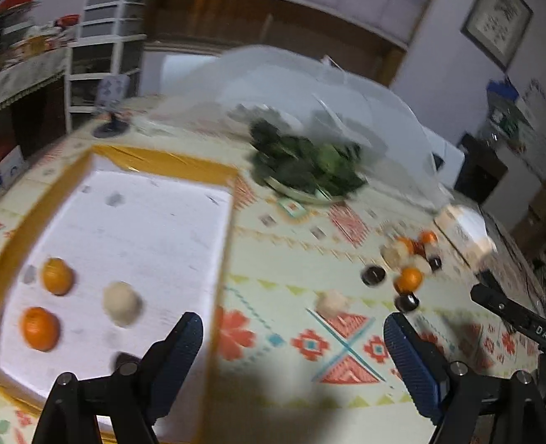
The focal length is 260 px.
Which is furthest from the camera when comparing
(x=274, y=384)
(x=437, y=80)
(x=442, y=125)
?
(x=442, y=125)

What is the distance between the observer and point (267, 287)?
25.5 centimetres

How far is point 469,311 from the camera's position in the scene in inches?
12.09

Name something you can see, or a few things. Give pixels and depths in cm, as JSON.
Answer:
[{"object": "yellow-rimmed white tray", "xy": [163, 158], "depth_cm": 31.3}]

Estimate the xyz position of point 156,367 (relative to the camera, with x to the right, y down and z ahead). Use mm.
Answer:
(-39, 46, 67)

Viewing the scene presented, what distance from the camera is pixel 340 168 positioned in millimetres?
384

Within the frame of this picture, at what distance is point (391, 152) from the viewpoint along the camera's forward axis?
51.3 cm

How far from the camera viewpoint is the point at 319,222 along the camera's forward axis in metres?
0.359

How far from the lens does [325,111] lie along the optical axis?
558 millimetres

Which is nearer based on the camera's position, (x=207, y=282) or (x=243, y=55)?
(x=207, y=282)

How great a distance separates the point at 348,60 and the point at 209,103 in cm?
118.4

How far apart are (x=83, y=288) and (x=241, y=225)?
0.648 ft

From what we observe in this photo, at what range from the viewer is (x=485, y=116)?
1217mm

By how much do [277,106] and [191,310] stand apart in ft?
1.655

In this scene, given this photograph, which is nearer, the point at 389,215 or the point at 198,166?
the point at 198,166

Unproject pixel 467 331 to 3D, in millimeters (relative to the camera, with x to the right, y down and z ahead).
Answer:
(292, 160, 273)

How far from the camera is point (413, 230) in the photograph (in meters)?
0.431

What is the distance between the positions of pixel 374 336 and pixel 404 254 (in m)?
0.134
